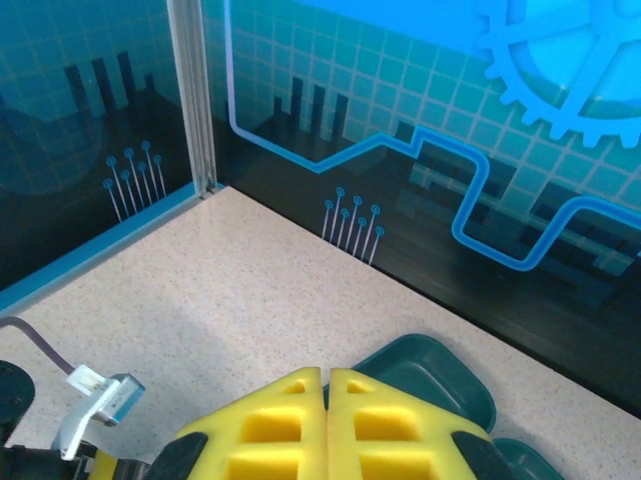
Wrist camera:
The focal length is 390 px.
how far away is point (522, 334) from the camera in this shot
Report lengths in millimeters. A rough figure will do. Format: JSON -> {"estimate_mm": 641}
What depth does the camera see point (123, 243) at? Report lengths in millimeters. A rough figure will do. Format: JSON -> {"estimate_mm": 742}
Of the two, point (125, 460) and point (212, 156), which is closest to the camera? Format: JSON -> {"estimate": "point (125, 460)"}
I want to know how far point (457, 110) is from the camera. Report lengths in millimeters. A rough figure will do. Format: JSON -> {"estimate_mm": 517}
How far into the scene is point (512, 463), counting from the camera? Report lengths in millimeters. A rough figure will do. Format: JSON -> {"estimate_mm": 495}
